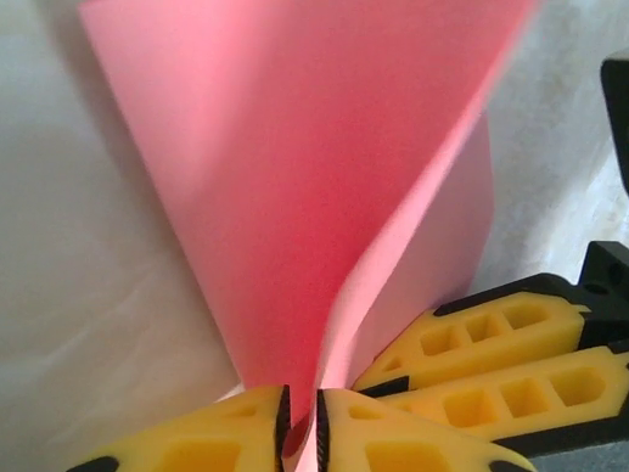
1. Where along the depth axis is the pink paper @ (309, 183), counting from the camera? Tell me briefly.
About 94 millimeters.
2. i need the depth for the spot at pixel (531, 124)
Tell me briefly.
Estimated at 158 millimeters.
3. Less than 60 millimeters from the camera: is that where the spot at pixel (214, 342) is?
Nope
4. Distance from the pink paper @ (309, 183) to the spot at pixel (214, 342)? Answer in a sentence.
It comes to 36 millimeters.
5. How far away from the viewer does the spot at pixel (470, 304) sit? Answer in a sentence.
The camera is 141 millimeters from the spot at pixel (470, 304).
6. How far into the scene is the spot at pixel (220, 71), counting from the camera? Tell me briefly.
74 millimeters.
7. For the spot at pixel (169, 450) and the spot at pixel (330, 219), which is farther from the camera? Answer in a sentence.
The spot at pixel (330, 219) sits farther back.
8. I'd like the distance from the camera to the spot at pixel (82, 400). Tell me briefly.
Roughly 77 millimeters.
